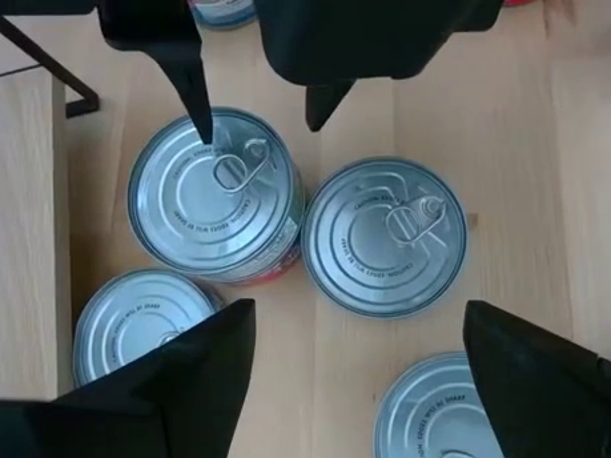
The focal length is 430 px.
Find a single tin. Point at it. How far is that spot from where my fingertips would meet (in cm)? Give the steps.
Where the fingertips would meet: at (363, 318), depth ≈ 11.0 cm
Single tin: at (386, 238), depth ≈ 22.6 cm
Ahead = object depth − fingertip depth = 22.6 − 11.0 = 11.6 cm
Right of the fingertips ≈ 2.3 cm
Down from the fingertips ≈ -2.1 cm
Straight-line distance = √(ahead² + right² + down²) = √(11.6² + 2.3² + (-2.1)²) = 12.0 cm
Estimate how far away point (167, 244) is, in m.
0.21
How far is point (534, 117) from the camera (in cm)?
25.6
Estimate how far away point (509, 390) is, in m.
0.09
